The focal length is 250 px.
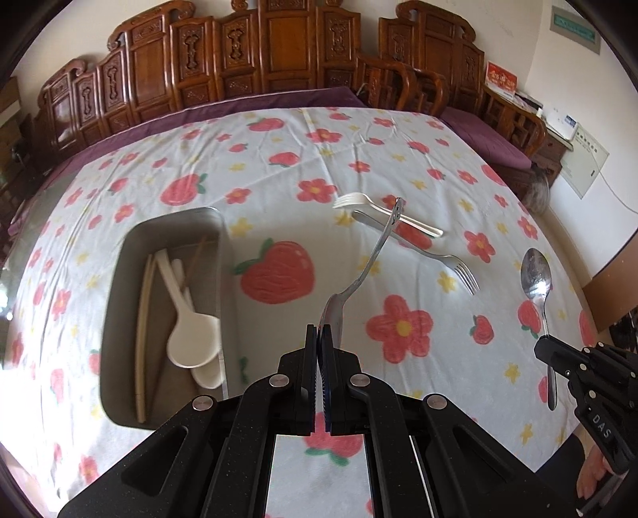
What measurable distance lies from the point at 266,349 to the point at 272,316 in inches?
1.30

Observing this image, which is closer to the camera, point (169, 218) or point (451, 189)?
point (169, 218)

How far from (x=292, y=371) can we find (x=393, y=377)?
5.74 inches

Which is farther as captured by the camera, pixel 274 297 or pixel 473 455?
pixel 274 297

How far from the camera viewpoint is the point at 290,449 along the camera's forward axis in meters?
0.161

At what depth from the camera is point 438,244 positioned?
286 millimetres

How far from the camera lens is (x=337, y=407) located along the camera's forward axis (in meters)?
0.071

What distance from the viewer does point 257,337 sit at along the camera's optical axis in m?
0.215

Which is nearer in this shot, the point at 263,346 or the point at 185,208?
the point at 263,346

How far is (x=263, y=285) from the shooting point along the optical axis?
24.5 centimetres

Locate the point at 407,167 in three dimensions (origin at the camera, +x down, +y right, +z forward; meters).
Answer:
(-0.179, 0.153, 0.379)

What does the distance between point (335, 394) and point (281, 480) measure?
15.0cm

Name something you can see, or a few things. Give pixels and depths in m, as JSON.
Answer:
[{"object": "metal fork", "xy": [459, 267], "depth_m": 0.267}, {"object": "tabletop", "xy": [279, 167], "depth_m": 0.359}, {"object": "white plastic fork", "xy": [359, 201], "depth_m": 0.291}, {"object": "smiley handle", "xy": [375, 251], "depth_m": 0.270}, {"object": "metal tray", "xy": [124, 256], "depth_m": 0.199}]

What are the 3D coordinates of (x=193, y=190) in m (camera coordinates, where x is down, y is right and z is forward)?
(-0.124, -0.192, 0.327)

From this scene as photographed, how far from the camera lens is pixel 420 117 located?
550 millimetres

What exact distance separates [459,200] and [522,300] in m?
0.188

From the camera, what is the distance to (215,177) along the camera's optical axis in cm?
34.5

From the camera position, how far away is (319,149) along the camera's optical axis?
15.52 inches
